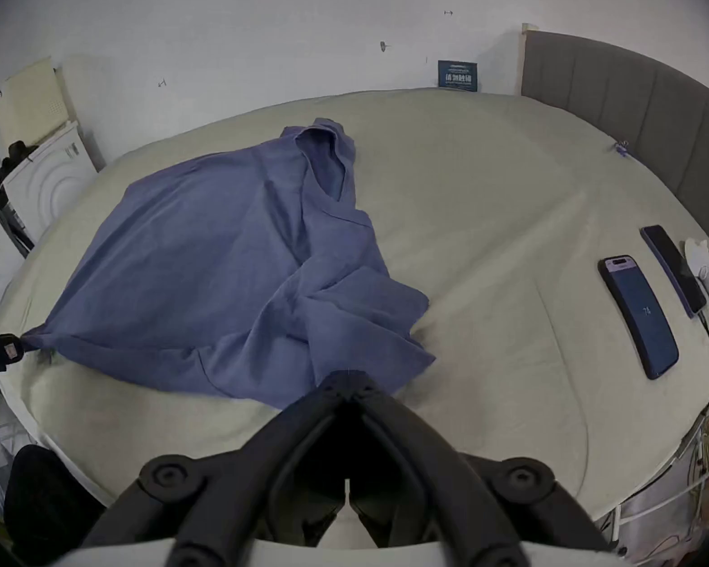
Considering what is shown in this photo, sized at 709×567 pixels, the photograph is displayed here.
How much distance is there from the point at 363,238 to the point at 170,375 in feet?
0.720

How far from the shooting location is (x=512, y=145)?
37.0cm

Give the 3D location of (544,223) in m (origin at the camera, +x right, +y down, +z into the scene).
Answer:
(0.228, -0.066, 0.246)

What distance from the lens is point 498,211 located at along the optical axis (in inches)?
10.54

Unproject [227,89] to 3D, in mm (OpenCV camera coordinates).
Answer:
(-537, -797, 773)

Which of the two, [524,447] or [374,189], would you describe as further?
[374,189]

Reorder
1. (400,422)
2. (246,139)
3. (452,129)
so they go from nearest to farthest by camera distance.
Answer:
(400,422), (452,129), (246,139)

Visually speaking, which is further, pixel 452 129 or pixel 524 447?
pixel 452 129

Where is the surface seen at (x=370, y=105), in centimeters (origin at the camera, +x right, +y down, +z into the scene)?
(4.8, -49.5, 60.2)

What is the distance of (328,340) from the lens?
0.490 feet

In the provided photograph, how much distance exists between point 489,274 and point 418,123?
414mm

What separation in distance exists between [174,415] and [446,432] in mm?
210

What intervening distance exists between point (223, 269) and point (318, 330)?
14.0 centimetres

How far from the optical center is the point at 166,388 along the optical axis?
17.1 centimetres

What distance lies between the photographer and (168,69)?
638 mm

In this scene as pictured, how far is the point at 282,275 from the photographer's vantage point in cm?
22.0

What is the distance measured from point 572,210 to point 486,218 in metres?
0.145

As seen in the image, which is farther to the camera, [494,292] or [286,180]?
[286,180]

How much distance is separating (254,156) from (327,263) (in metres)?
0.242

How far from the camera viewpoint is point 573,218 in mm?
245

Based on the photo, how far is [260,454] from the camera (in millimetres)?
57

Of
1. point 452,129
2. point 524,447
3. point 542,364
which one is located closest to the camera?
point 524,447

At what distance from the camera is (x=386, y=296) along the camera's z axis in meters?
0.190
